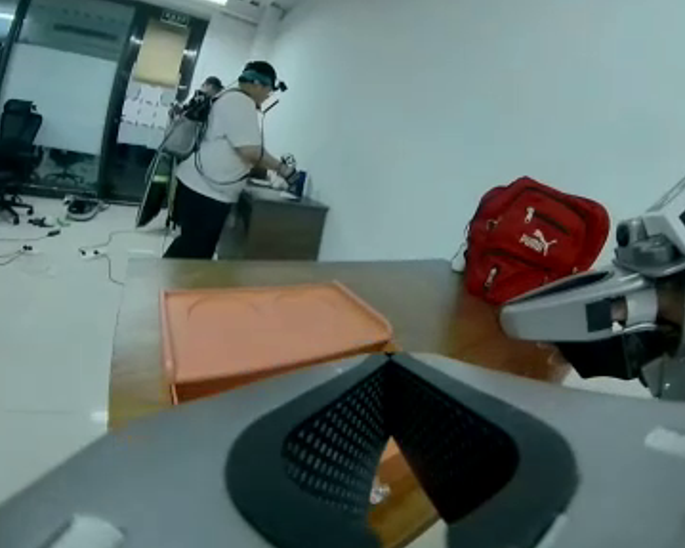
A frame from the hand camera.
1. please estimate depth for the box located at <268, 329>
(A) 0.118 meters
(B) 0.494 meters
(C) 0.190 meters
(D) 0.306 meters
D
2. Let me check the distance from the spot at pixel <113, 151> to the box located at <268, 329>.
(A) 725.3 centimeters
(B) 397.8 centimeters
B
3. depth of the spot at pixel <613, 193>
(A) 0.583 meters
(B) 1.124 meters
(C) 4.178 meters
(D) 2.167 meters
A
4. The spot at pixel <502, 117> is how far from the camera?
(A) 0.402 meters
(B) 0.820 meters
B
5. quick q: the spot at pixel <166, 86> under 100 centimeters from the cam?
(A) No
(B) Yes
A
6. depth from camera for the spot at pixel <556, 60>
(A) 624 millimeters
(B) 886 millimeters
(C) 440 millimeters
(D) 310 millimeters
A
